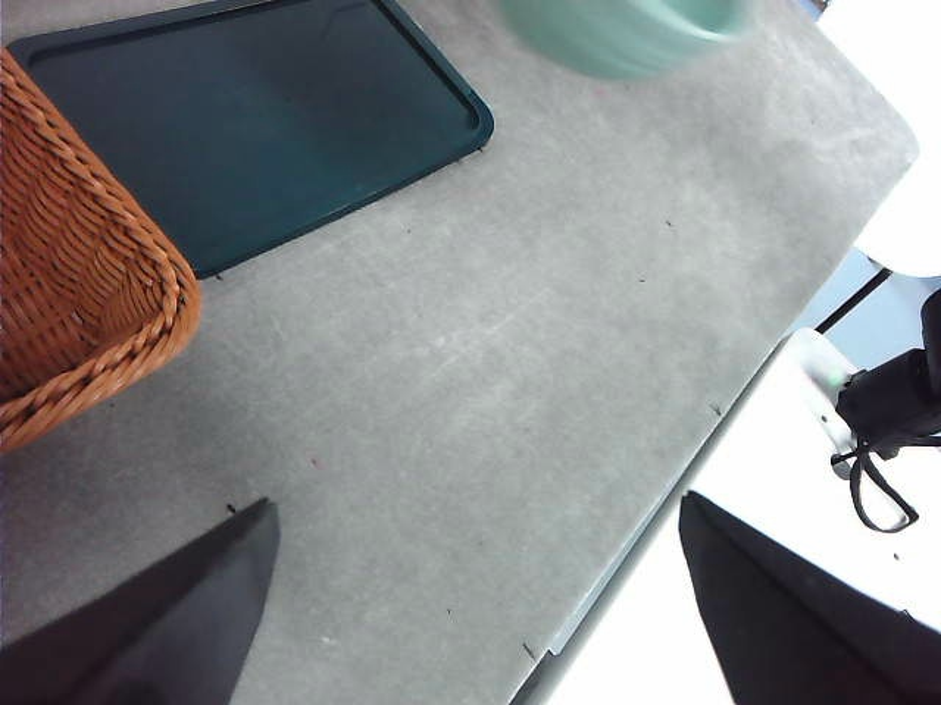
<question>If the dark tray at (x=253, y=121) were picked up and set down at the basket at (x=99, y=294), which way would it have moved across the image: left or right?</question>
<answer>left</answer>
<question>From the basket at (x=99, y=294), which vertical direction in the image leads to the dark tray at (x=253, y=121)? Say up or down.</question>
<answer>up</answer>
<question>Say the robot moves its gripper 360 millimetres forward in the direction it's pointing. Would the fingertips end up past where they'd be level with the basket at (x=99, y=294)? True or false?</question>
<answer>true</answer>
